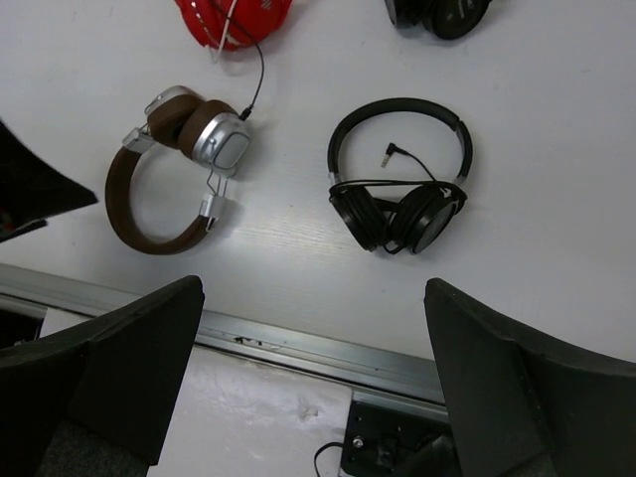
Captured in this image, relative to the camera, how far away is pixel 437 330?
13.0 centimetres

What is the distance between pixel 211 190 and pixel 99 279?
0.188 meters

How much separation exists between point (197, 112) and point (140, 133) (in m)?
0.101

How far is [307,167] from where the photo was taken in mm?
453

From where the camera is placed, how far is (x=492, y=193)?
0.404 meters

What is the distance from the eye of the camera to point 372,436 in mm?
390

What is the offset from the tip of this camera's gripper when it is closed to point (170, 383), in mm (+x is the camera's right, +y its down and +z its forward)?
(-42, 26, -30)

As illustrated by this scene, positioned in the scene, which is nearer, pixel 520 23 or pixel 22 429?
pixel 22 429

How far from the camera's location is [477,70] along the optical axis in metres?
0.424

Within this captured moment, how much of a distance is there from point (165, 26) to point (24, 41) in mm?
240

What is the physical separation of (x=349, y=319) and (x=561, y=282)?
214 mm

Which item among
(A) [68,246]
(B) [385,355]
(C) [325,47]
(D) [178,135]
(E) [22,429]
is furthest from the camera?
(A) [68,246]

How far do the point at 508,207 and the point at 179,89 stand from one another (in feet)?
1.233

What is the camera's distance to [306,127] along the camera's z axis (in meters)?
0.460

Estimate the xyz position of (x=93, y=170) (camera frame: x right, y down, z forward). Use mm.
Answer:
(-314, -88, 521)

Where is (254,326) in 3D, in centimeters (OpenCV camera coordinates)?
(-8.2, 10.3, 44.2)

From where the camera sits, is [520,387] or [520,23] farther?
[520,23]

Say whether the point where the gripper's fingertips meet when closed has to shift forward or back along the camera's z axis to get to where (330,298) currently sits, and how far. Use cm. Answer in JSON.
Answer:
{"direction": "forward", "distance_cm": 27.7}

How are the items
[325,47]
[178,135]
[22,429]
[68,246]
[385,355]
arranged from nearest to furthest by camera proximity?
[22,429] < [385,355] < [178,135] < [325,47] < [68,246]

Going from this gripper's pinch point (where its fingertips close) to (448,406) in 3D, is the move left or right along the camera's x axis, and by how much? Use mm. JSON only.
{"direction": "right", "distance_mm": 43}

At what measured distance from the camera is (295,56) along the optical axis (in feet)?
1.560

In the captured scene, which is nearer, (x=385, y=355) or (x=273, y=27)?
(x=385, y=355)

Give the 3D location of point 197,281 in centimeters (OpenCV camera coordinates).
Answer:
(-4.8, 1.7, 14.3)

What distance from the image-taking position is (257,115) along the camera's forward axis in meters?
0.476

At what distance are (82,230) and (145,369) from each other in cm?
49.4

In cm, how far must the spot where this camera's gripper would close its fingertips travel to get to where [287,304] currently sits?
29.5

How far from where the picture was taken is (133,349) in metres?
0.097
